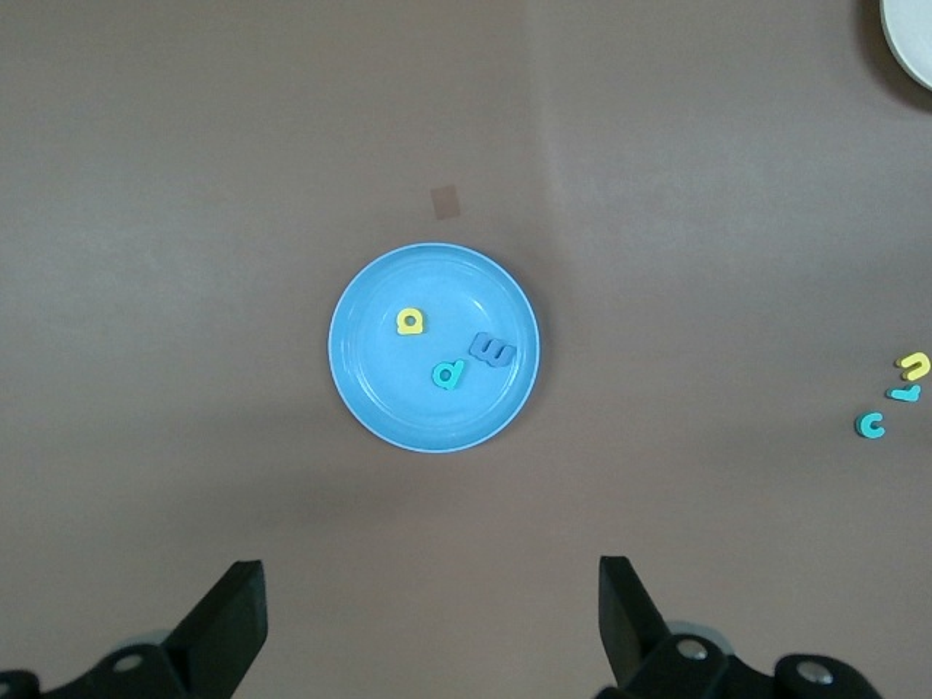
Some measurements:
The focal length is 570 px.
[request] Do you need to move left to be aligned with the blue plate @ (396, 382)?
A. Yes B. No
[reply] A
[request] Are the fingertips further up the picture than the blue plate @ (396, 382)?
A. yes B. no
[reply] B
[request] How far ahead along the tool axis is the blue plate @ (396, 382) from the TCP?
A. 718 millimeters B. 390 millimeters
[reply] B
